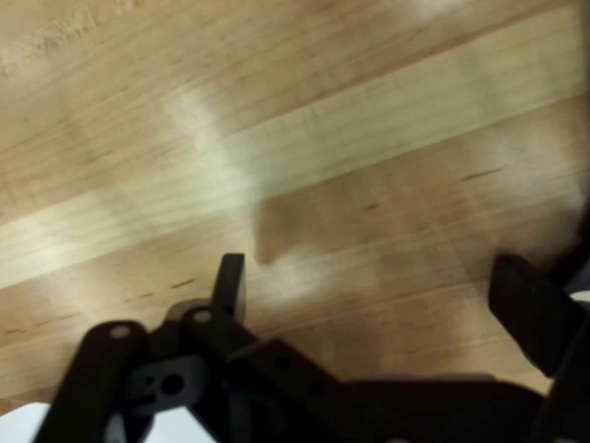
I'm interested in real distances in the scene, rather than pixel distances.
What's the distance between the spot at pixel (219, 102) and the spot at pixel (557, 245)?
127 mm
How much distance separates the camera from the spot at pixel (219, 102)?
162 mm
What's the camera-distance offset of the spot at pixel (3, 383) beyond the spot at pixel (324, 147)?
65 mm
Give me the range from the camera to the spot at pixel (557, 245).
154 mm
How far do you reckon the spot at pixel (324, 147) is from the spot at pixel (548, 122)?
71 mm
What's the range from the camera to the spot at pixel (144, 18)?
158 mm
